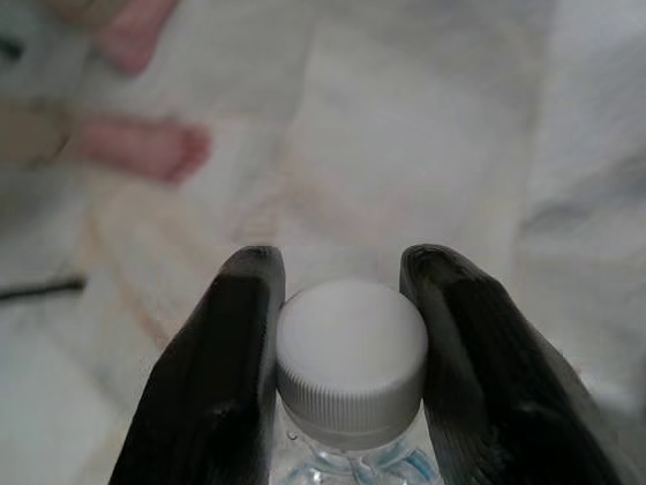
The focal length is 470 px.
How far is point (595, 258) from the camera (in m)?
0.58
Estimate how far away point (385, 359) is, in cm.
7.5
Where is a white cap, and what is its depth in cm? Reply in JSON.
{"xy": [352, 337], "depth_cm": 7.9}
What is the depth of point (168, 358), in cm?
6.5
